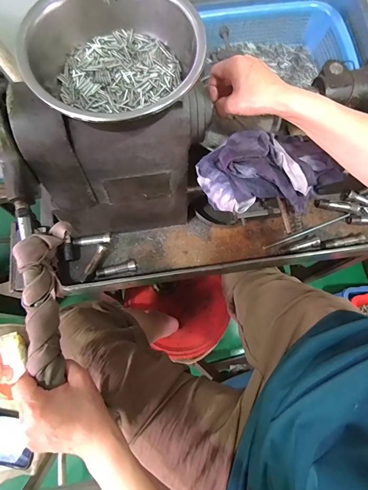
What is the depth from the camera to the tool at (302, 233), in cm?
60.1
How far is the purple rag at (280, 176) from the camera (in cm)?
39.6
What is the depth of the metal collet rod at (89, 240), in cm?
57.8
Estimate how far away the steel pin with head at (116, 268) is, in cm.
57.1
